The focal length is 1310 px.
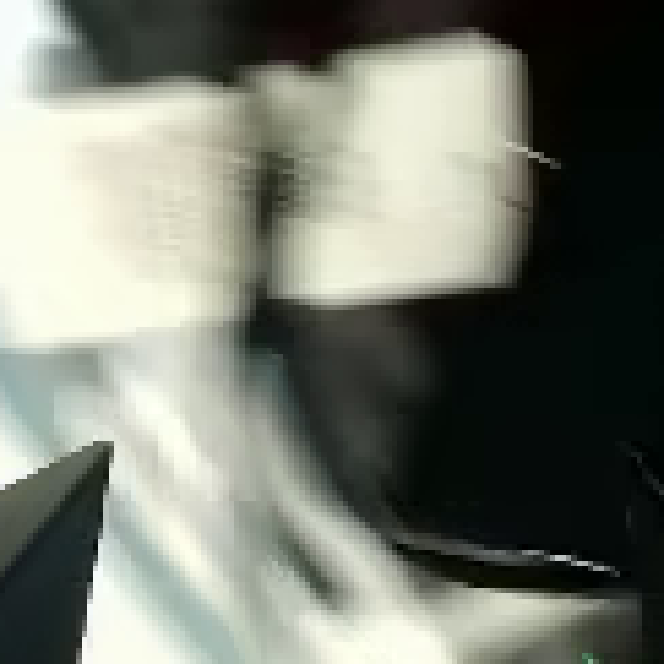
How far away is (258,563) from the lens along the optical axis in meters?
0.298

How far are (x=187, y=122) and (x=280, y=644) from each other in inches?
5.27

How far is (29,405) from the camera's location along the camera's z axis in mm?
267

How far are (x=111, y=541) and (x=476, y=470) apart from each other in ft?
0.267

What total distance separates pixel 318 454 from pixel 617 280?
0.242 ft

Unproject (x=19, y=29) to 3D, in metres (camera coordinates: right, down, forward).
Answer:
(-0.055, -0.053, 0.229)

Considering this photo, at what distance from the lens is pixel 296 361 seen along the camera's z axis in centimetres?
27.1

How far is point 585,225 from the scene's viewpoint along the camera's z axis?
266 millimetres

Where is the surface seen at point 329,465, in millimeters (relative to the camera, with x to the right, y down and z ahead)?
(-1, 29, 286)

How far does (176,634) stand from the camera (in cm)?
30.5

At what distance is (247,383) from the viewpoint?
272 millimetres

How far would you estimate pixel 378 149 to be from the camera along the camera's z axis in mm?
250

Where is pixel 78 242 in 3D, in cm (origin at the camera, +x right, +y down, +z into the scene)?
(-4.8, -1.7, 25.0)

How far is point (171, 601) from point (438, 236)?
10.6 centimetres

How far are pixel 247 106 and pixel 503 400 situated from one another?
0.289 ft

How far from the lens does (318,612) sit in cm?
30.9

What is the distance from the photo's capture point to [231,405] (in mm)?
274

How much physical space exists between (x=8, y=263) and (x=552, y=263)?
0.109m
